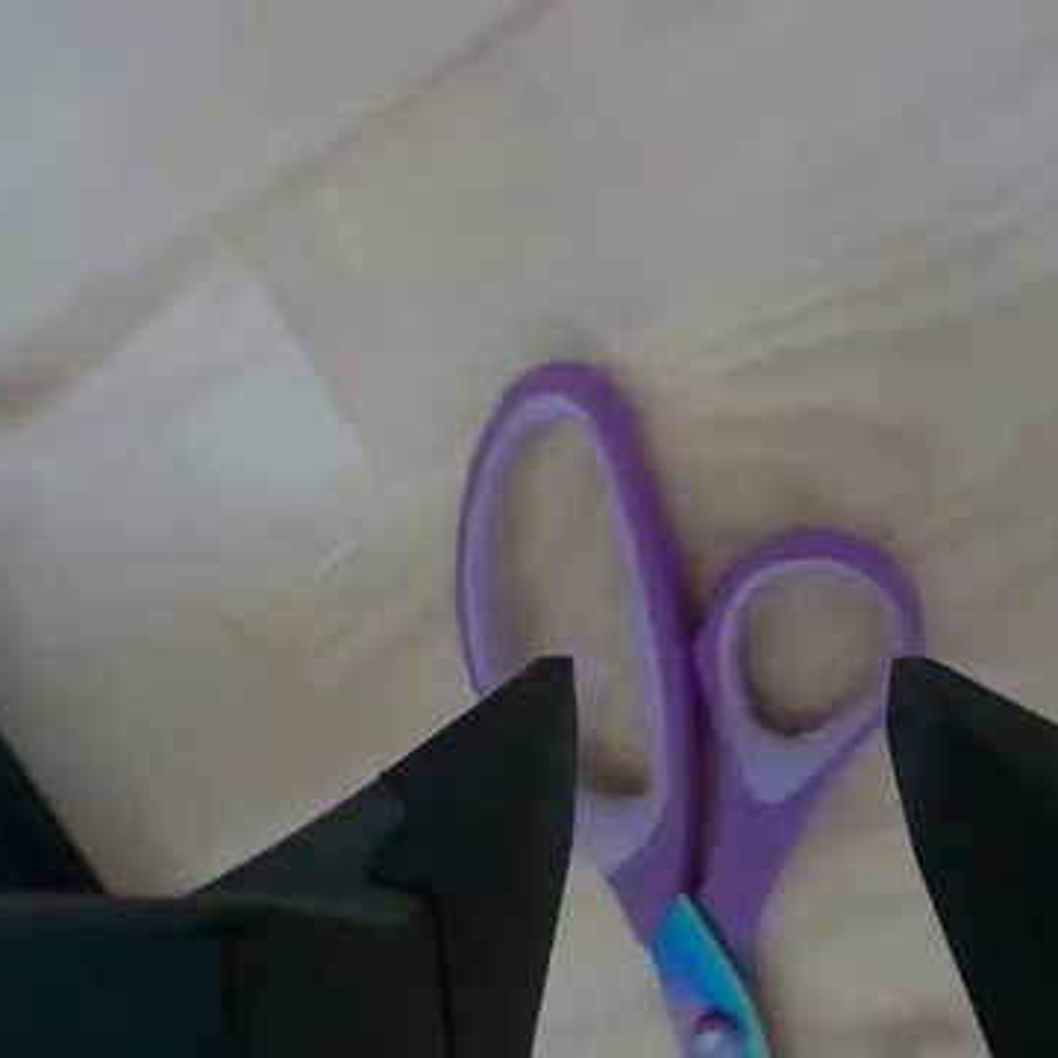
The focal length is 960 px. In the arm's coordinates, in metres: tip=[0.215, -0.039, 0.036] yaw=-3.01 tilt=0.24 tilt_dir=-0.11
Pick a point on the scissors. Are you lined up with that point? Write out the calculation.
Scissors: pixel (686, 841)
Spot straight below the gripper: (778, 587)
Error right in the image ~ -0.014 m
Error up in the image ~ -0.046 m
Image right, in the arm's axes = (cos(yaw), sin(yaw)) = (cos(-3.01), sin(-3.01)) = (-0.991, -0.131)
Image up, in the arm's axes = (-sin(yaw), cos(yaw)) = (0.131, -0.991)
Move = error right * image right + error up * image up = -0.014 * (-0.991, -0.131) + (-0.046) * (0.131, -0.991) = (0.008, 0.047) m
New position = tip + move = (0.215, -0.039) + (0.008, 0.047) = (0.223, 0.008) m
Length of the move = sqrt(0.008**2 + 0.047**2) = 0.048 m
Lined up (within 0.02 m)? 0.048 >= 0.02, so no
